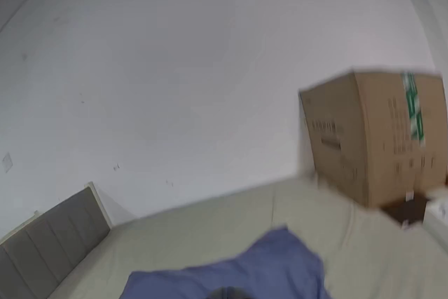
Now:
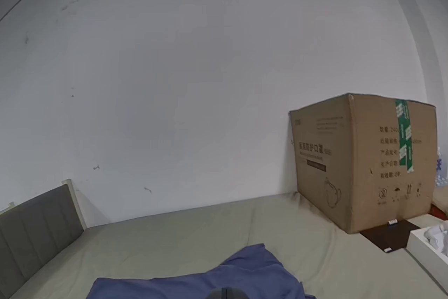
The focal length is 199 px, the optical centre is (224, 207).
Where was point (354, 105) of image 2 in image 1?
[361, 82]
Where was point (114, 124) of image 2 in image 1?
[128, 124]
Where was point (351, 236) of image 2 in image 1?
[370, 211]
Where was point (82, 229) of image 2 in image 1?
[109, 228]
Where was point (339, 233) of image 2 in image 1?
[358, 210]
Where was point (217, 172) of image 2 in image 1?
[234, 159]
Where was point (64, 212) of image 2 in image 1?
[90, 215]
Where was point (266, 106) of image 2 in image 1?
[275, 89]
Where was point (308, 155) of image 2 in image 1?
[322, 134]
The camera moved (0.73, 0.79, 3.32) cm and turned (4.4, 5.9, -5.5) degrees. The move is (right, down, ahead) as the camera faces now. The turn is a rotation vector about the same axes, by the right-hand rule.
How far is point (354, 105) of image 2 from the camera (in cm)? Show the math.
In image 1: (361, 82)
Lens distortion: too large to triangulate
Depth ≈ 49.0 cm
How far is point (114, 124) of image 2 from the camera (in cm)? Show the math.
In image 1: (128, 124)
Lens distortion: too large to triangulate
Depth ≈ 104.8 cm
